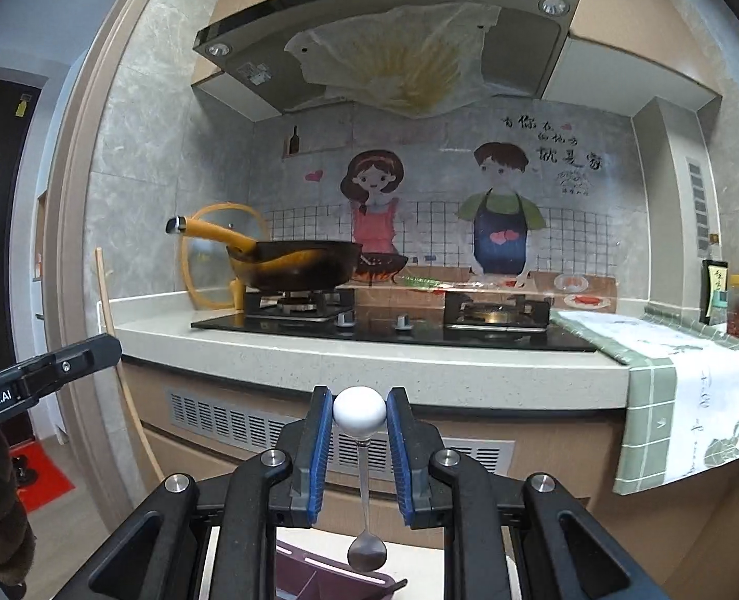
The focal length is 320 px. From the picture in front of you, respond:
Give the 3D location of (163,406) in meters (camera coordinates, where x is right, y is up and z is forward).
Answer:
(-0.395, -0.202, 0.499)

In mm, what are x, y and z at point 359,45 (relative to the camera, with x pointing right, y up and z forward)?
(-17, 602, 580)

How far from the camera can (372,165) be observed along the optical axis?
3.046ft

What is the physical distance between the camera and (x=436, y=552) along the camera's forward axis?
374 millimetres

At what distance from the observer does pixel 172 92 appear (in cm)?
61.7

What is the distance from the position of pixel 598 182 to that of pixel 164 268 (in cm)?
126.5

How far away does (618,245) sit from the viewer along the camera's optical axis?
751 millimetres

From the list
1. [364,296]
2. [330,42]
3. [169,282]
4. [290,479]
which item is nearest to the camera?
[290,479]

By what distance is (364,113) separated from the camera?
918 millimetres

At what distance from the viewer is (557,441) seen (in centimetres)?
33.3

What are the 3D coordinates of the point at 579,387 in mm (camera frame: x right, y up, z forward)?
(243, -97, 301)

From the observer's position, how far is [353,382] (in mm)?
370

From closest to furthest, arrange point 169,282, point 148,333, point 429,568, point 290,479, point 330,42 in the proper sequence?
point 290,479 < point 429,568 < point 148,333 < point 330,42 < point 169,282

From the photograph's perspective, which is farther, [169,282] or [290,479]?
[169,282]

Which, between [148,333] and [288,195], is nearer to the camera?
[148,333]

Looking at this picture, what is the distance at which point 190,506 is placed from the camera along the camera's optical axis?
5.6 centimetres

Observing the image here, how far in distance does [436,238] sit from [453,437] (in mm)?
645

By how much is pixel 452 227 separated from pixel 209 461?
83.9cm

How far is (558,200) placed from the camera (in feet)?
2.61

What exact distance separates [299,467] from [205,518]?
31 mm

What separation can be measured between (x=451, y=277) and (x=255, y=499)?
0.89 m

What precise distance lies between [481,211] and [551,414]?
663 mm

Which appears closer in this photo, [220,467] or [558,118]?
[220,467]
